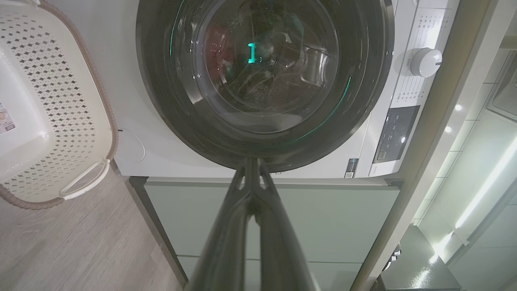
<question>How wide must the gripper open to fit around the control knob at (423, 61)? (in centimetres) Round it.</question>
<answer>The control knob at (423, 61) has a width of 6cm.</answer>
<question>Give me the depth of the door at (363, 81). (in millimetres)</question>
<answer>From the lens, the door at (363, 81) is about 389mm away.</answer>
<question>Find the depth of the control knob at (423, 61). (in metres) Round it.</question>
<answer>The control knob at (423, 61) appears at a camera distance of 0.38m.</answer>
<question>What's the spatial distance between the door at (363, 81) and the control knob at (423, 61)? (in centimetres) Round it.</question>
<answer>The estimated distance from the control knob at (423, 61) to the door at (363, 81) is 12cm.</answer>
